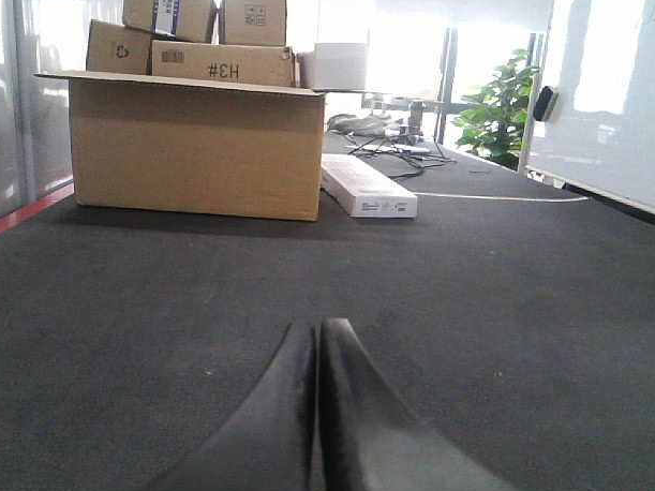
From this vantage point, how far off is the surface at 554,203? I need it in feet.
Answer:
4.4 ft
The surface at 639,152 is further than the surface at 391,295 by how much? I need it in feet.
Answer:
2.0 ft
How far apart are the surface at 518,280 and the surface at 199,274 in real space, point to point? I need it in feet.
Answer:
1.5 ft
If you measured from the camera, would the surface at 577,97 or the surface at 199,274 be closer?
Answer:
the surface at 199,274
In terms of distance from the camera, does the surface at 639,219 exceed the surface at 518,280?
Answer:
yes
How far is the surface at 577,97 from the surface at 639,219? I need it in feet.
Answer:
1.5 ft
